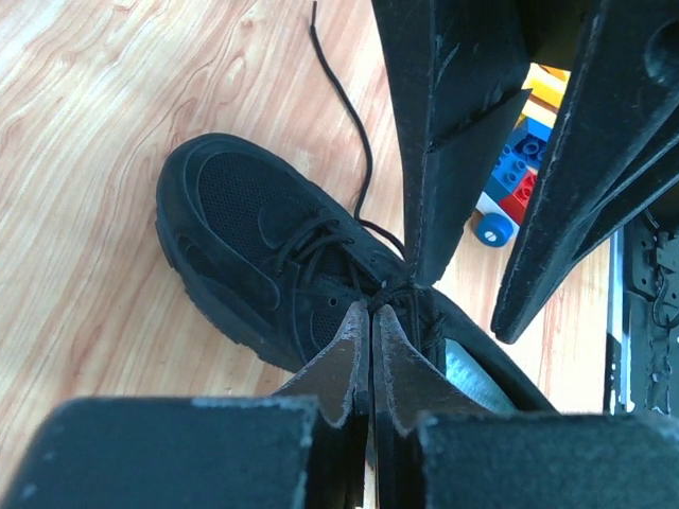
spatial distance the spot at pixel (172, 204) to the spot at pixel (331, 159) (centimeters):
13.3
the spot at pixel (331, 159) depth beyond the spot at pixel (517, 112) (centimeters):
20.2
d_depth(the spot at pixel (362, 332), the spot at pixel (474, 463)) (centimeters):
8.3
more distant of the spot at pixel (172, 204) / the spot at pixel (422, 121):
spot at pixel (172, 204)
